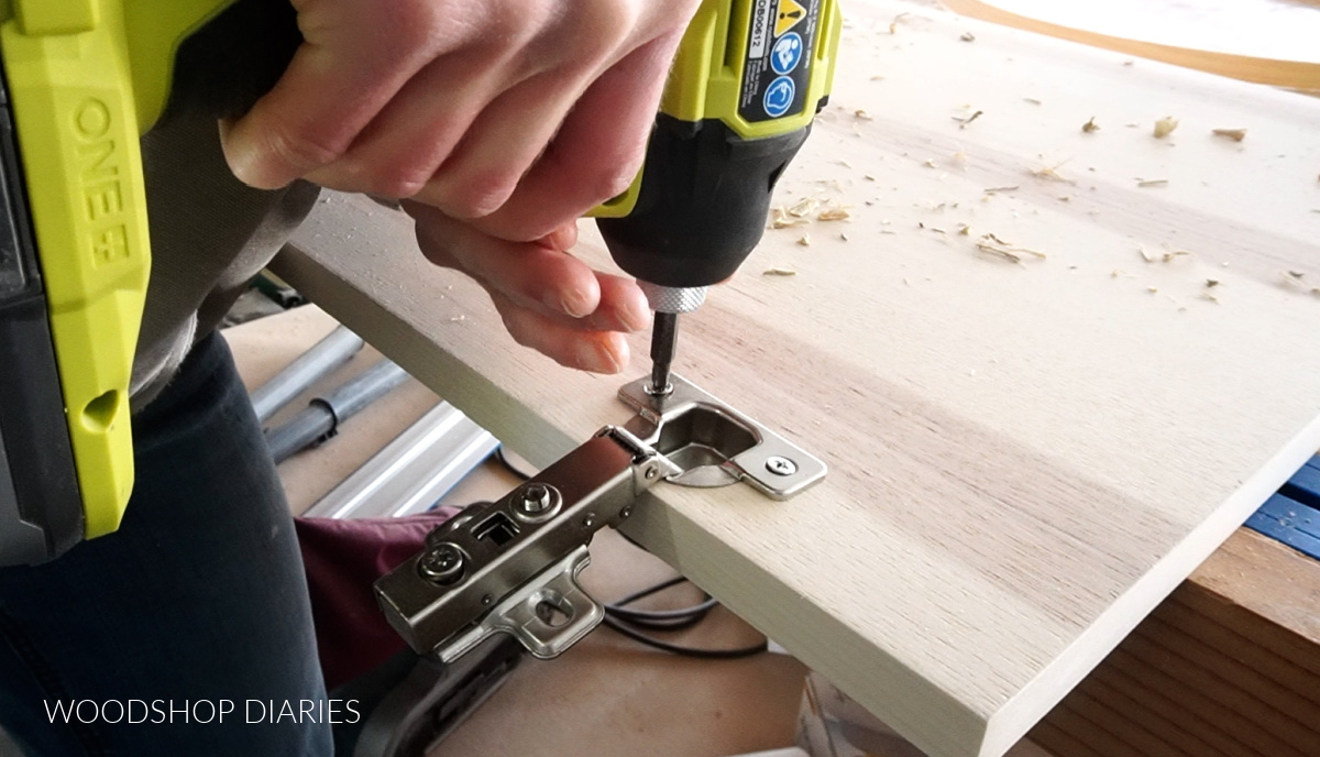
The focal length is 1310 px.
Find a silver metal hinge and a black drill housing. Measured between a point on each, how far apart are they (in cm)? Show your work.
Silver metal hinge: pixel (565, 515), depth ≈ 33.8 cm
Black drill housing: pixel (700, 201), depth ≈ 34.7 cm
Gap in the image plane ≈ 8.9 cm
Depth gap = 34.7 − 33.8 = 0.9 cm
Total distance = √(gap in the image plane² + depth gap²) = √(8.9² + 0.9²) = 8.9 cm
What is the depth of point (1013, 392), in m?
0.381
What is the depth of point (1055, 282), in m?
0.434
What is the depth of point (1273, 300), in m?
0.432
